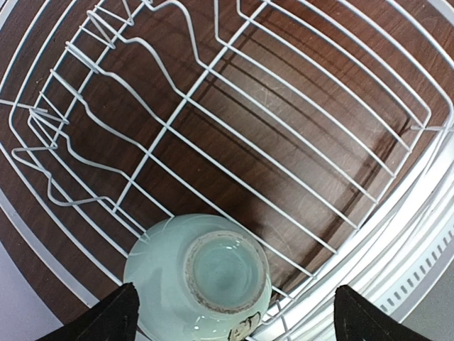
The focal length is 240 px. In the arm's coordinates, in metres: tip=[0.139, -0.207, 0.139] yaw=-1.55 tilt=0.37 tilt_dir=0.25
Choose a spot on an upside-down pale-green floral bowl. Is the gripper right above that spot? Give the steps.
Upside-down pale-green floral bowl: at (199, 280)
Where the gripper would land: (242, 263)
Offset right in the image ≈ -0.023 m
Offset up in the image ≈ -0.007 m
Image right, in the arm's axes = (cos(yaw), sin(yaw)) = (cos(-1.55), sin(-1.55)) = (0.021, -1.000)
Image up, in the arm's axes = (-sin(yaw), cos(yaw)) = (1.000, 0.021)
Move = offset right × image right + offset up × image up = -0.023 × (0.021, -1.000) + (-0.007) × (1.000, 0.021) = (-0.007, 0.023) m
New position = tip + move = (0.139, -0.207) + (-0.007, 0.023) = (0.132, -0.184) m
Length of the move = √((-0.007)² + 0.023²) = 0.024 m
Lined up (within 0.02 m)? 0.024 ≥ 0.02, so no
